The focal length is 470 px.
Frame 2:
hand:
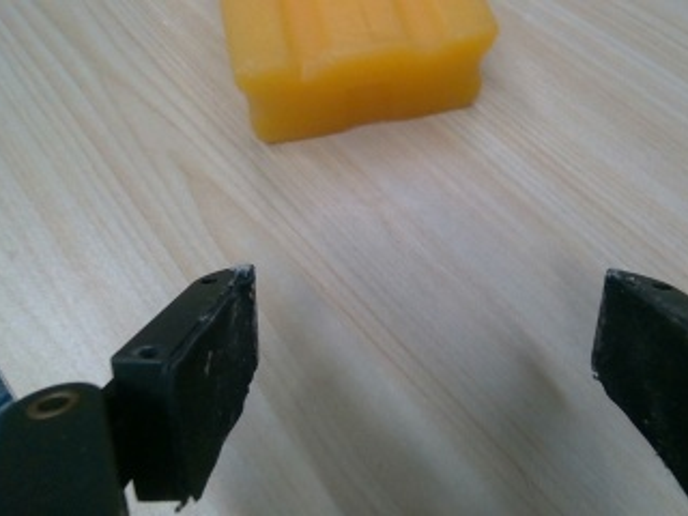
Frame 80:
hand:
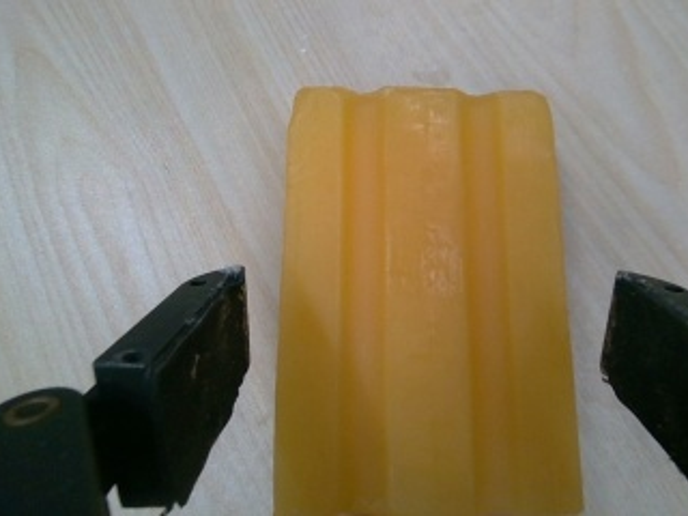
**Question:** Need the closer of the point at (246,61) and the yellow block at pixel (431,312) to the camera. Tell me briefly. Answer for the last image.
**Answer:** The yellow block at pixel (431,312) is closest.

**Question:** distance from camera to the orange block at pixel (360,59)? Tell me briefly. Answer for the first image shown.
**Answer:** Depth: 0.118 m.

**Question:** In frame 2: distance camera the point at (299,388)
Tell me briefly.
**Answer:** About 0.118 m from the camera.

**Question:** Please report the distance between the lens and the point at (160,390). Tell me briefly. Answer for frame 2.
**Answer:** Close to 0.063 m.

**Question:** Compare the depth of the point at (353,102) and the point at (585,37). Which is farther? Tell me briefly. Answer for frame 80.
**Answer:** The point at (585,37), by depth.

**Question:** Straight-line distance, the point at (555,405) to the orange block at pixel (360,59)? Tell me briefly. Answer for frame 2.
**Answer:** It comes to 0.099 m.

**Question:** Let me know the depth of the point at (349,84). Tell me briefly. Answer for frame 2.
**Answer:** The camera is 0.125 m from the point at (349,84).

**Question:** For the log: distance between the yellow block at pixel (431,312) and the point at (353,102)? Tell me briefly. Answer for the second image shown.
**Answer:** Around 0.059 m, point to point.

